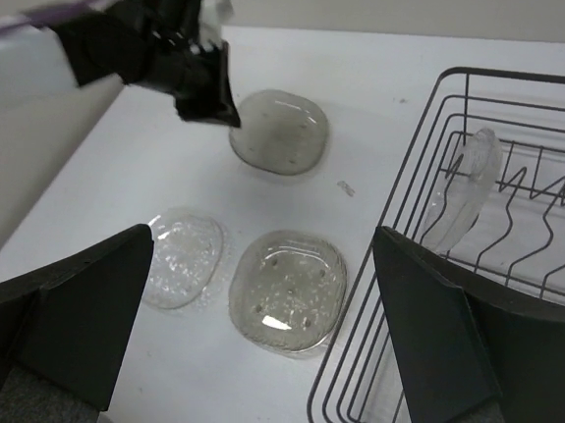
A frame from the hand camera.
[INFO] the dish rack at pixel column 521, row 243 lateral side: Right.
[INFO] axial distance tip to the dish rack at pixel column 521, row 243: 5.6 inches.
